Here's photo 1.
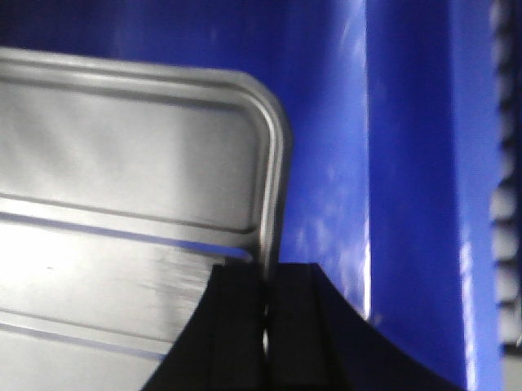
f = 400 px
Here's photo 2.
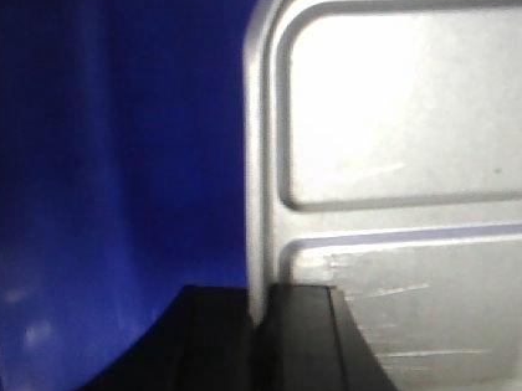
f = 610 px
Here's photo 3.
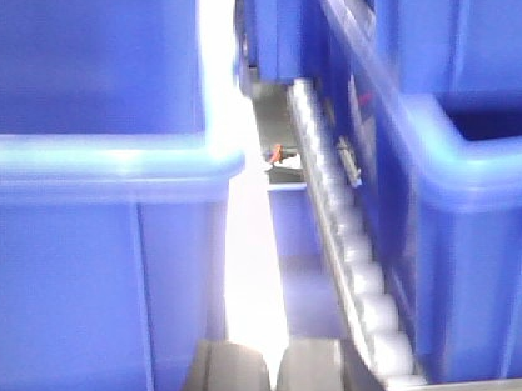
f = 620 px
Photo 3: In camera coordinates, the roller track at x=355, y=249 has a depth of forty-seven centimetres.
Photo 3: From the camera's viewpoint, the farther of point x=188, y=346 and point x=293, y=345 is point x=188, y=346.
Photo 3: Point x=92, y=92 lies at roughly fifty-six centimetres from the camera.
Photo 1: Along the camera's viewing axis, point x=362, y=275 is thirty-four centimetres out.
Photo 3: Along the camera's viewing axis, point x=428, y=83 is thirty centimetres out.
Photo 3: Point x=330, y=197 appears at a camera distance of fifty-five centimetres.
